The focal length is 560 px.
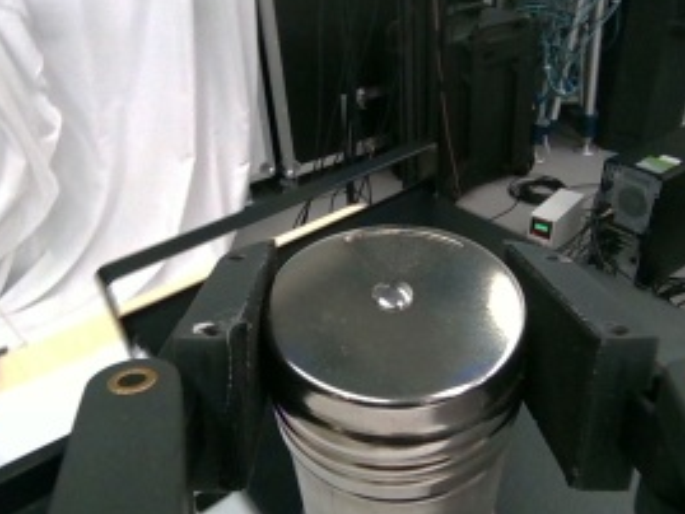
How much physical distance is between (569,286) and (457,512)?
35mm

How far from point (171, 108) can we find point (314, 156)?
59.4 centimetres

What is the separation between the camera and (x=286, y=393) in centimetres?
7.3

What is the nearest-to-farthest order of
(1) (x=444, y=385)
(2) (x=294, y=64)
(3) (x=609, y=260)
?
(1) (x=444, y=385), (3) (x=609, y=260), (2) (x=294, y=64)

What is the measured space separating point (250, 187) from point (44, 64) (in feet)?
2.440

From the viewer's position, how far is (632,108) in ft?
6.877

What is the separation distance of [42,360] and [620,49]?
2202 mm

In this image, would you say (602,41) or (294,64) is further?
(602,41)

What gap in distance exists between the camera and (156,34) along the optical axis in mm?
1542

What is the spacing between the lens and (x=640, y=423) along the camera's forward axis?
0.067 m

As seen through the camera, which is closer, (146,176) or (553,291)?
(553,291)

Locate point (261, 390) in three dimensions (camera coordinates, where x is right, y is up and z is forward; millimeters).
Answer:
(-12, -20, 83)

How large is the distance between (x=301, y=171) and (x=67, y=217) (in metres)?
0.811

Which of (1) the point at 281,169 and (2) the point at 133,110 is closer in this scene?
(2) the point at 133,110

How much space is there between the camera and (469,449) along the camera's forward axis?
0.227 feet

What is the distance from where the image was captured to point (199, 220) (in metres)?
1.798

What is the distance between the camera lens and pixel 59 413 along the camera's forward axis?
42.7 centimetres

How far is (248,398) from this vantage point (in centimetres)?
7.4

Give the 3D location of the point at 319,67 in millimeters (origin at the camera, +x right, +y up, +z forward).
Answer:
(-80, 659, 1916)

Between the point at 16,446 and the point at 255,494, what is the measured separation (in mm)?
301

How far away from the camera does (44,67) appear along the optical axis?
1457mm

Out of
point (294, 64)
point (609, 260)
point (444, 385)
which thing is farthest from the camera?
point (294, 64)

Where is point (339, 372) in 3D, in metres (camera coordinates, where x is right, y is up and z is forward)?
(0.000, -0.014, 0.068)
